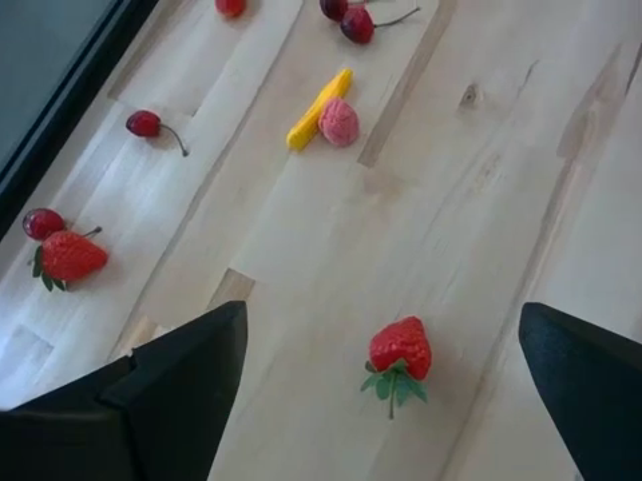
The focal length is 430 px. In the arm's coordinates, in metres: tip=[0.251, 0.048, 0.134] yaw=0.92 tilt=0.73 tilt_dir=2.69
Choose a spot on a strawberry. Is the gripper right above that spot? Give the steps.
Strawberry: pixel (399, 350)
Where the gripper would land: (408, 363)
Offset right in the picture ~ -0.004 m
Offset up in the picture ~ 0.006 m
Picture right, in the arm's axes = (cos(yaw), sin(yaw)) = (cos(0.92), sin(0.92)) = (0.606, 0.796)
Picture up, in the arm's axes = (-sin(yaw), cos(yaw)) = (-0.796, 0.606)
Move = offset right * picture right + offset up * picture up = -0.004 * (0.606, 0.796) + 0.006 * (-0.796, 0.606) = (-0.007, 0.000) m
New position = tip + move = (0.251, 0.048) + (-0.007, 0.000) = (0.244, 0.048) m
Length of the move = sqrt((-0.007)**2 + 0.000**2) = 0.007 m
Lined up (within 0.02 m)? 0.007 < 0.02, so yes
